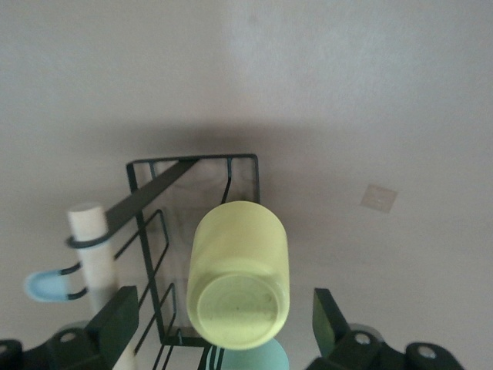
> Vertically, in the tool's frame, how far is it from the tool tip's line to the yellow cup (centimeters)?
up: 1.8
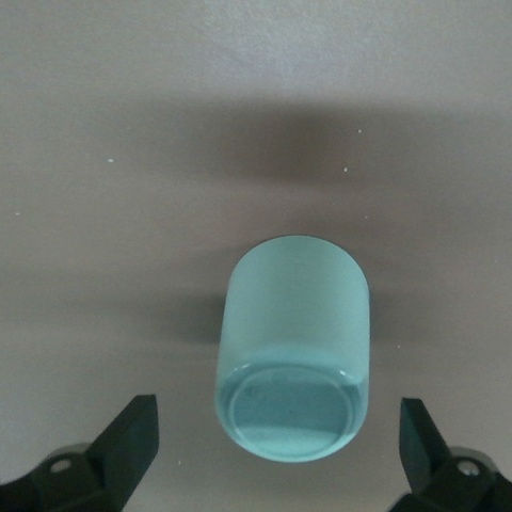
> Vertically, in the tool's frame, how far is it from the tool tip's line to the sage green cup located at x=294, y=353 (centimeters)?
up: 2.9
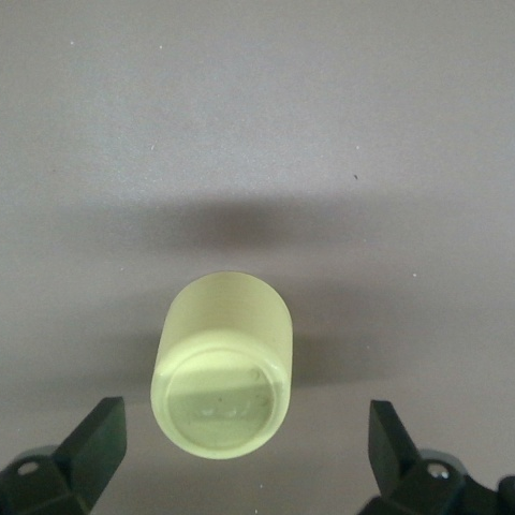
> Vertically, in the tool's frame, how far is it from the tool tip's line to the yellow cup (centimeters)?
up: 1.7
